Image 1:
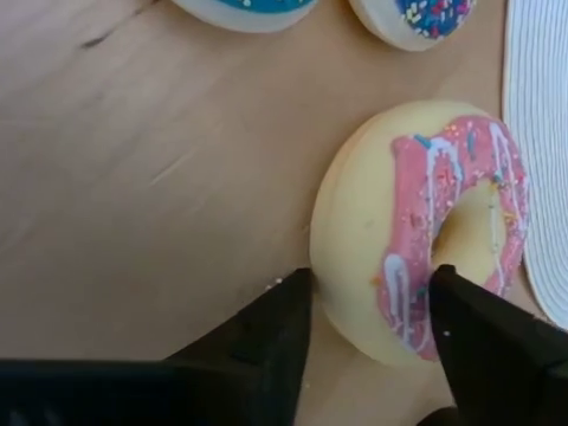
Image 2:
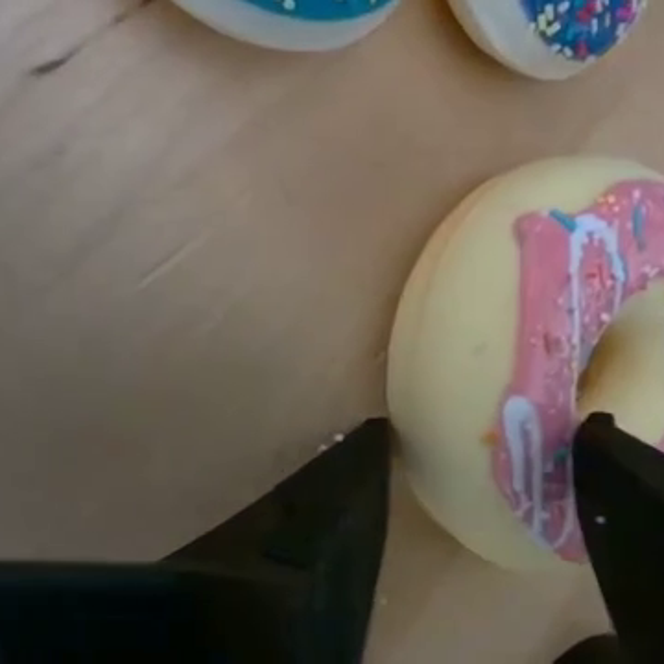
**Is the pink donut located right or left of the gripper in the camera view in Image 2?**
Right

